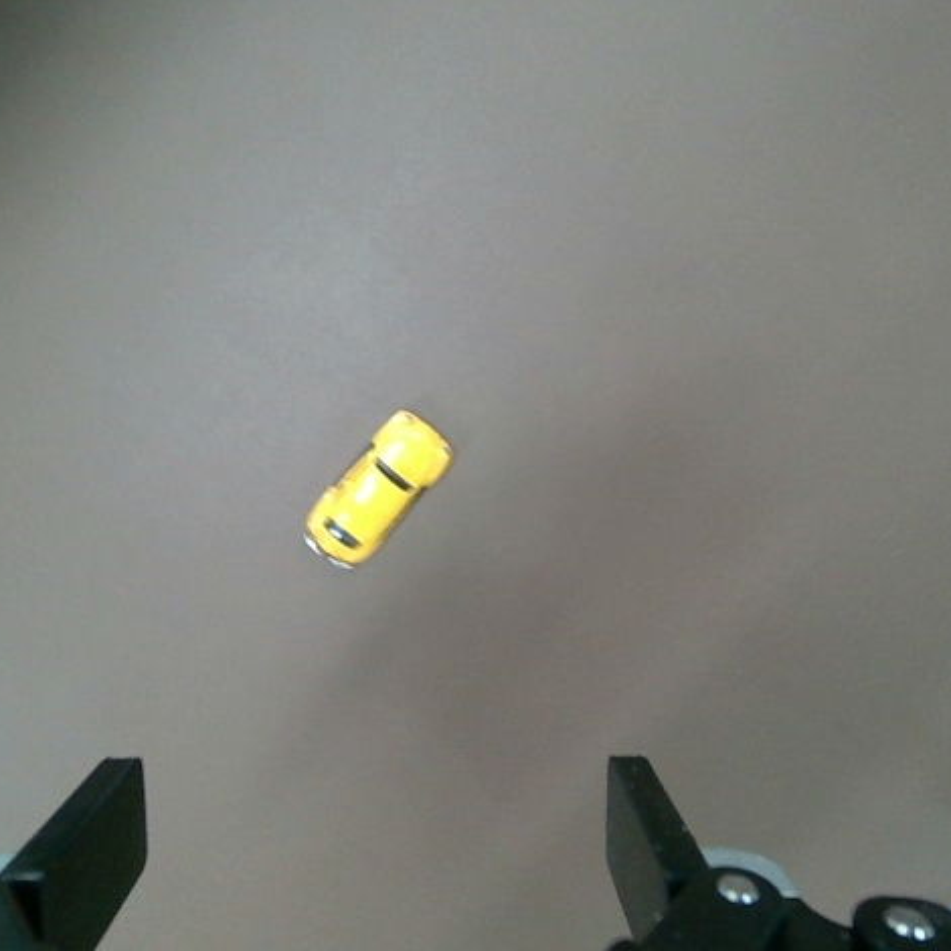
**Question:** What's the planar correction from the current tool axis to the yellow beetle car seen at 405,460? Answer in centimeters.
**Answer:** Left by 0.4 centimeters / up by 4.2 centimeters

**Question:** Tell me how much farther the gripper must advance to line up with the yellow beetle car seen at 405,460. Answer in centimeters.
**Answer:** Roughly 33.3 centimeters

